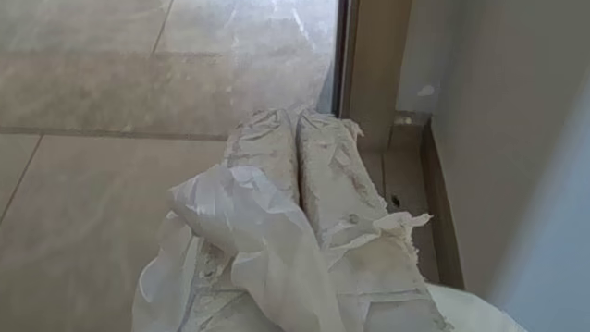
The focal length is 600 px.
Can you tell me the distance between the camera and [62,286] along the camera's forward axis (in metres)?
0.85

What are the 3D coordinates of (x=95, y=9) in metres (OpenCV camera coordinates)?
(-0.475, -0.370, 1.370)

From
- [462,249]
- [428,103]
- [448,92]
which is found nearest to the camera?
[462,249]

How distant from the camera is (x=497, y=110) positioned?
26.99 inches

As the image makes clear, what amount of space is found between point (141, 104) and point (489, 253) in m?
0.71

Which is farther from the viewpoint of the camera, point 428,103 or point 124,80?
point 124,80

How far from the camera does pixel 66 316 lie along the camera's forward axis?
2.683 feet

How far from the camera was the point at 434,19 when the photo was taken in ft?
2.90

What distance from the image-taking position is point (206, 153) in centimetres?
105.2

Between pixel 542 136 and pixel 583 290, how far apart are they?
0.15 m

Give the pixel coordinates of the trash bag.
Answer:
(256, 236)

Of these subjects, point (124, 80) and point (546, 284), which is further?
point (124, 80)

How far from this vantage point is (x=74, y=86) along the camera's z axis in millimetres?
1171

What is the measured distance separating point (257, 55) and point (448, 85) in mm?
467

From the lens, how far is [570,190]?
1.652 ft

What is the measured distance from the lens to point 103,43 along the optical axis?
50.14 inches

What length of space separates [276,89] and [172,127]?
0.22 meters

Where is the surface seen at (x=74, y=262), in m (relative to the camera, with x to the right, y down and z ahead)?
(-0.338, 0.147, 0.880)
